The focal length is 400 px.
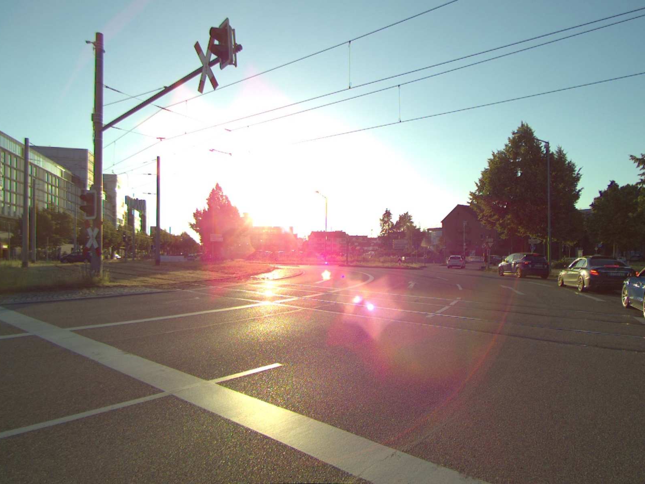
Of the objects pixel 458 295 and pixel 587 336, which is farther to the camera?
pixel 458 295

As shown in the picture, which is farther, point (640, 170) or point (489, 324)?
point (640, 170)

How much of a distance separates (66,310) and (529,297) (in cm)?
1271

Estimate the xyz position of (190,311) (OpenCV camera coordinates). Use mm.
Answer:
(-2927, 1473, 8701)

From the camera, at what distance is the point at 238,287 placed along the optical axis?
1354 centimetres

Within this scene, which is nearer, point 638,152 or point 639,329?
point 639,329

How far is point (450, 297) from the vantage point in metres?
12.1

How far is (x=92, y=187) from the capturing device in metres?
13.5

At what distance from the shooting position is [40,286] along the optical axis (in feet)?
38.9

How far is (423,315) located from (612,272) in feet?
34.1

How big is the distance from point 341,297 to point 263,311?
319cm

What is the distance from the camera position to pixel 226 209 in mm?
76345

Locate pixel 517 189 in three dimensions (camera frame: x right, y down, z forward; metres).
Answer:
(15.47, -4.01, 31.94)

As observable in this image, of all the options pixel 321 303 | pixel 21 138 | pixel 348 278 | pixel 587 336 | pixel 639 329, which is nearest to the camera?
pixel 587 336

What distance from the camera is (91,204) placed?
1344 cm

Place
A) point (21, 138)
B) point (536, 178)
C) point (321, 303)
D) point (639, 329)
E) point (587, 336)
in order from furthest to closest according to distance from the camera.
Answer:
1. point (536, 178)
2. point (21, 138)
3. point (321, 303)
4. point (639, 329)
5. point (587, 336)

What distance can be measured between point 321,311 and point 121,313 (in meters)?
4.29

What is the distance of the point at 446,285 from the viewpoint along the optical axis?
52.2 feet

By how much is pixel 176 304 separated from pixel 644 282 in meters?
10.7

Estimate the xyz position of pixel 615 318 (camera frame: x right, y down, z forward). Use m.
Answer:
(6.49, 1.63, 8.94)

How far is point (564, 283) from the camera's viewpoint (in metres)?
18.3

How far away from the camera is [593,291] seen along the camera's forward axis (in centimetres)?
1502

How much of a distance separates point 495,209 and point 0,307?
3385cm
